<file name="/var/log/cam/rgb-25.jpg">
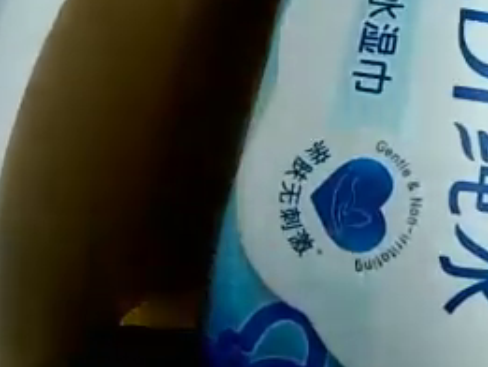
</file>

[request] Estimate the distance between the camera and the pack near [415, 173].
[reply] 64 mm from the camera.
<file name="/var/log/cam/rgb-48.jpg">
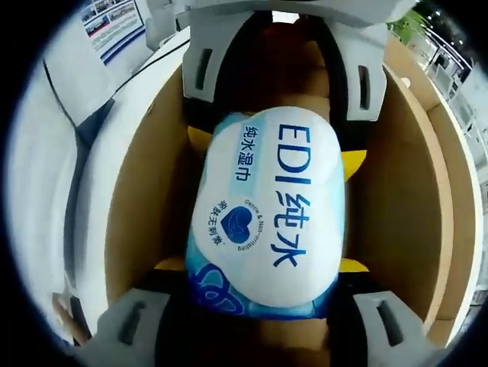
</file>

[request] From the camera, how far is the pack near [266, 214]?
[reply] 72 mm, roughly.
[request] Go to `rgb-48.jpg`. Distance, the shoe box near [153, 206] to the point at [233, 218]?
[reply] My estimate is 51 mm.
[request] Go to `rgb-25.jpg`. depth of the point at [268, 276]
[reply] Roughly 71 mm from the viewpoint.
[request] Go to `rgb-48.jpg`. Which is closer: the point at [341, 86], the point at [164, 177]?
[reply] Looks like the point at [341, 86].
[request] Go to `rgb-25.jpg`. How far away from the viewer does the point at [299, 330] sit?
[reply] It's roughly 69 mm from the lens.
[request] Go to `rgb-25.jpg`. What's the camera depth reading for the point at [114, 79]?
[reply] I'd say 81 mm.
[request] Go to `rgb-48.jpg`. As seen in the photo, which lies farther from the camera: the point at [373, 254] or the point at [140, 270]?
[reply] Probably the point at [373, 254].
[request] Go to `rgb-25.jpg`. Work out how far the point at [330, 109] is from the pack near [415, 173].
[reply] Straight line: 20 mm.
